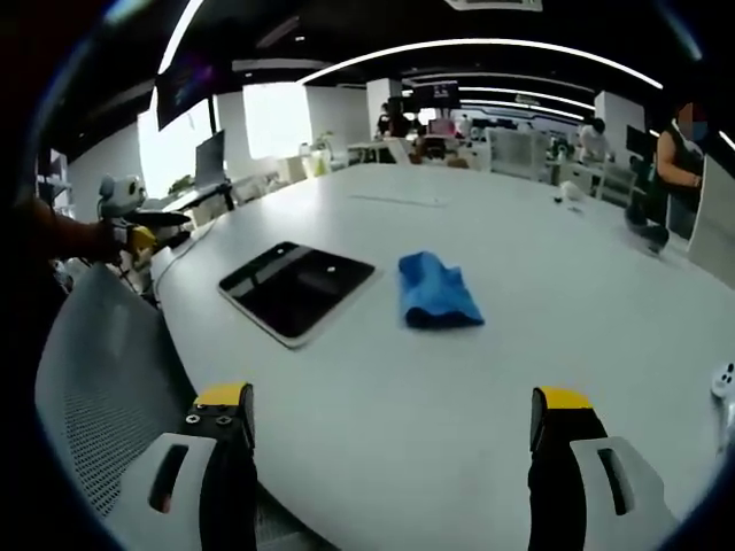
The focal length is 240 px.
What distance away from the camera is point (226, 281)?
0.343 meters

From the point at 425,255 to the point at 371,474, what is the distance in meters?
0.244

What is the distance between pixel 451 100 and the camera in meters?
2.198

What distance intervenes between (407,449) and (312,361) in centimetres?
12.0

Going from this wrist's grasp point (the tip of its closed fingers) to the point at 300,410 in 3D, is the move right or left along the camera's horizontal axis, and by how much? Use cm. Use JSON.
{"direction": "left", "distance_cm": 7.8}

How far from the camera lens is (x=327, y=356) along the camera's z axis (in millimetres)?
220

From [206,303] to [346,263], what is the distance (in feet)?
0.765

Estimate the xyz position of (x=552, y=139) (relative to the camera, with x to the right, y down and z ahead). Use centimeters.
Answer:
(214.1, -177.2, 207.6)

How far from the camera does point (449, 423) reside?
15.6cm

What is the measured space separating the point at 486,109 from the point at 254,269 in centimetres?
702.6

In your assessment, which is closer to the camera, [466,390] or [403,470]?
[403,470]

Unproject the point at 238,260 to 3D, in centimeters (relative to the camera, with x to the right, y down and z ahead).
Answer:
(-27.9, -4.1, 41.3)

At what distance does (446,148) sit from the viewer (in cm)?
269.0

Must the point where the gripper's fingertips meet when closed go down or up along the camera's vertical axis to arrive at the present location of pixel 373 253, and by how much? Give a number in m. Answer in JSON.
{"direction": "up", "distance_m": 0.099}

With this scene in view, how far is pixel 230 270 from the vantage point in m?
0.383

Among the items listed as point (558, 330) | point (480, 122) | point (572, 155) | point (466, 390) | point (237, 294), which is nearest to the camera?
point (466, 390)

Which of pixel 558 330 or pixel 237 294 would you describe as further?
pixel 237 294

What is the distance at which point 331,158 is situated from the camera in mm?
3664

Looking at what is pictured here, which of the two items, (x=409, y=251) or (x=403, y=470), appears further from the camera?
(x=409, y=251)

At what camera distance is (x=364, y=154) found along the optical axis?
367.7 cm

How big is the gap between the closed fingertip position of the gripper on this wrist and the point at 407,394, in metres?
0.065

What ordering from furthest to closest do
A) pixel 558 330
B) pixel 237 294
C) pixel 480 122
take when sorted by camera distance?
1. pixel 480 122
2. pixel 237 294
3. pixel 558 330

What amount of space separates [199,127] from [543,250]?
551.5cm

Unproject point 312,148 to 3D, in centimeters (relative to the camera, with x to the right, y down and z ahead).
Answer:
(-130.2, -251.3, 398.1)

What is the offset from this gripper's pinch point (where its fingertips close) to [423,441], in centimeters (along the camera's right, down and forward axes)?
(1.9, 6.1, 1.8)

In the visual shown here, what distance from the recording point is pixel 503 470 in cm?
11.5

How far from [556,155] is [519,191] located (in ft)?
8.531
